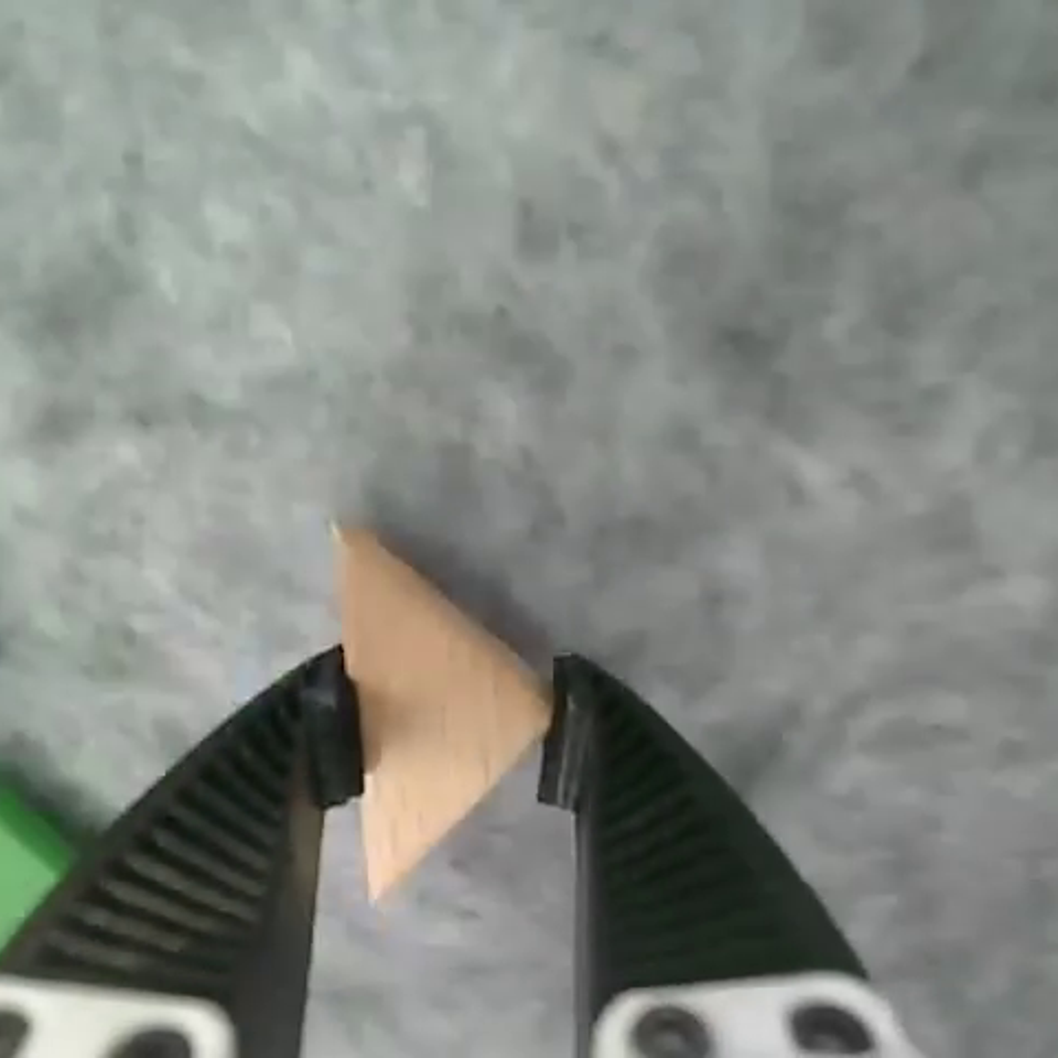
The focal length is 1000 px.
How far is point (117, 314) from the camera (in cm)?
10.8
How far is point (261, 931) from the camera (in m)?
0.083
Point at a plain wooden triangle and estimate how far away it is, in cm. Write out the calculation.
Pixel: (428, 664)
Edges: (360, 711), (549, 692)
Size in pixels = √((549 - 360)² + (711 - 692)²) = 190 px
Physical size ≈ 2.1 cm
Distance from the camera = focal length · physical size / size in pixels = 1000 · 2.1 / 190 = 11.1 cm
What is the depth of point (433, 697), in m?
0.111
